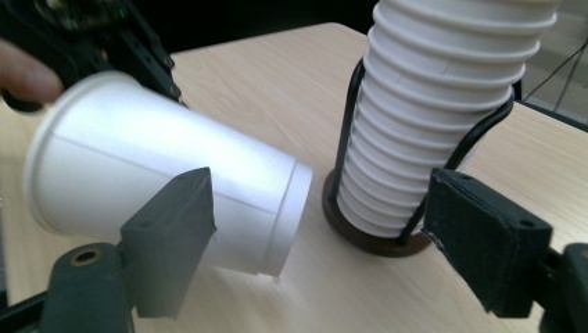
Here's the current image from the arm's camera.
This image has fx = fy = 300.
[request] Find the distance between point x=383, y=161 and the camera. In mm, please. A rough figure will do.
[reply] About 196mm.
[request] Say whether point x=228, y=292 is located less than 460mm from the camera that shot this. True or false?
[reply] True.
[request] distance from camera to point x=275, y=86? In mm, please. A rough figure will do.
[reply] About 432mm.
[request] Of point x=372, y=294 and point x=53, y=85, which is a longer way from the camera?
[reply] Point x=372, y=294.
